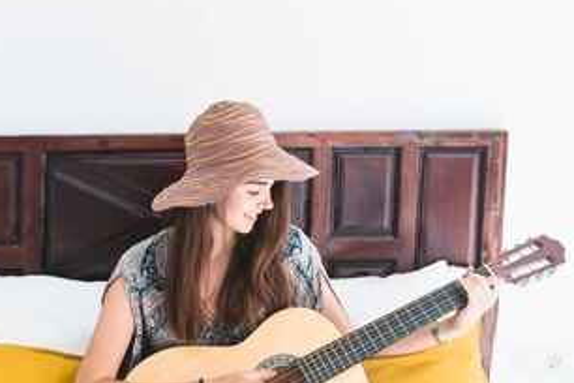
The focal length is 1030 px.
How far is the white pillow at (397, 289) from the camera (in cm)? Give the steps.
Opposite edges: (335, 293), (465, 270)
Actual size ≈ 26.1 cm
Size in the image = √((465 - 335)² + (293 - 270)²) = 132 px
Distance from the camera = focal length · actual size / size in the image = 1030 · 26.1 / 132 = 203.7 cm
